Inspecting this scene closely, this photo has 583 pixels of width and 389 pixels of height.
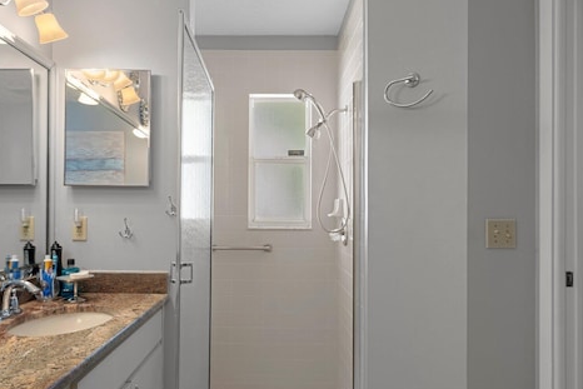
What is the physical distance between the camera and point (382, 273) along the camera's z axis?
6.66 ft

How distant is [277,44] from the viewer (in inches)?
129

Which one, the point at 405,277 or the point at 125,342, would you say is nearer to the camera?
the point at 125,342

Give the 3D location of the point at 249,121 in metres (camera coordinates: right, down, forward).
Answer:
(-0.32, -0.54, 3.23)

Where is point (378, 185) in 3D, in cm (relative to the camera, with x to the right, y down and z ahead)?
(42, -4, 207)

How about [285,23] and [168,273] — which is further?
[285,23]

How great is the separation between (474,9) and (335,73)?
153cm

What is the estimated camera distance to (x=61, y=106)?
2166 mm

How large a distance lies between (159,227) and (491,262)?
5.11 ft

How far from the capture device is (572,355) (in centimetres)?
161

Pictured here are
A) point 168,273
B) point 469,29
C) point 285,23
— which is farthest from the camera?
point 285,23

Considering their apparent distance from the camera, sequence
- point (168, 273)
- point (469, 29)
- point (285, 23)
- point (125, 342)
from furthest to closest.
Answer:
point (285, 23) → point (168, 273) → point (469, 29) → point (125, 342)

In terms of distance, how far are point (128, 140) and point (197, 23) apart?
1346mm

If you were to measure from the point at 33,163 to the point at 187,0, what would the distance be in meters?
1.14

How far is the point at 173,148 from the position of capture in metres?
2.21

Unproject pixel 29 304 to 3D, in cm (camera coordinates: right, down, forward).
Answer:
(-115, 48, 179)

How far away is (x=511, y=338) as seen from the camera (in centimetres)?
174

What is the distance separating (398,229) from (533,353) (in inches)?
28.7

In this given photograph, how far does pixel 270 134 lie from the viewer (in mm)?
3321

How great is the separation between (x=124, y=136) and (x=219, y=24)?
136 cm

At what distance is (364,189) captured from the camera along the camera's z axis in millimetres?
2171

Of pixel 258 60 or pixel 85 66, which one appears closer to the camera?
pixel 85 66

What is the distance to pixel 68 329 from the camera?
1650mm
